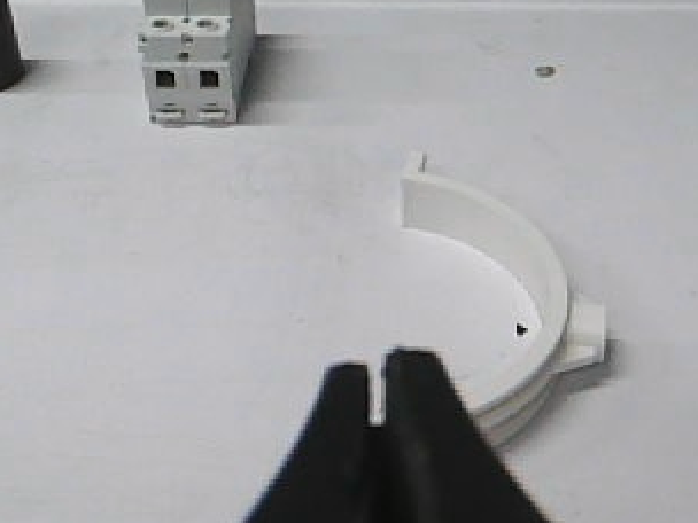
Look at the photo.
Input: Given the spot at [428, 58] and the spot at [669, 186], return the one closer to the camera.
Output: The spot at [669, 186].
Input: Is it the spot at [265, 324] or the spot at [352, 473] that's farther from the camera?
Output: The spot at [265, 324].
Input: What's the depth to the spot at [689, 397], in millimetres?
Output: Around 338 mm.
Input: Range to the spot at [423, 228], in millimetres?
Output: Around 402 mm.
